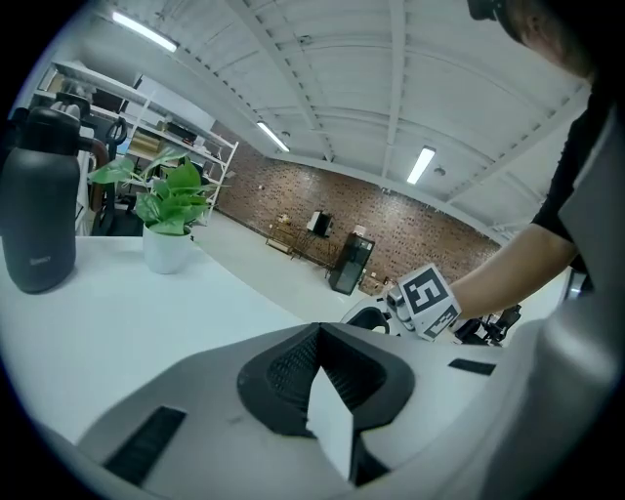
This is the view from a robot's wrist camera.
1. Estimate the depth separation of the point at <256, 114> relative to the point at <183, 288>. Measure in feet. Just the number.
8.1
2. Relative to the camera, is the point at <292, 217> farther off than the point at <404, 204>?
Yes
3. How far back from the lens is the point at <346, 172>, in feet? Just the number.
11.8
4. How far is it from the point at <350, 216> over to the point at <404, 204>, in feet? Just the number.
4.7
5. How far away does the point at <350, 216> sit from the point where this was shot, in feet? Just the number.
11.9
